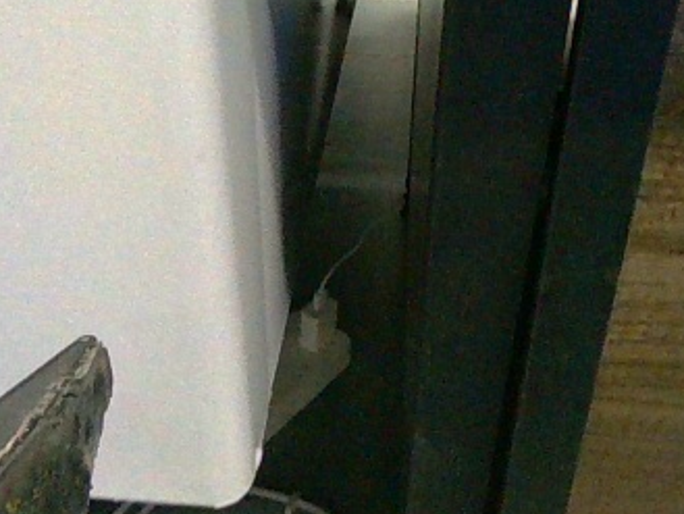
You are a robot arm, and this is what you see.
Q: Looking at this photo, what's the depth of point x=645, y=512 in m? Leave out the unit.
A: 0.403
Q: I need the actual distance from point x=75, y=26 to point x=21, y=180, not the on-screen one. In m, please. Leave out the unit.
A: 0.061
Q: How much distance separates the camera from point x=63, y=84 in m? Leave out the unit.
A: 0.256
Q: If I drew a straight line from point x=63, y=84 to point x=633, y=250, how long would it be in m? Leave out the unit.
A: 0.211
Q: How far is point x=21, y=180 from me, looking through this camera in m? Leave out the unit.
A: 0.278
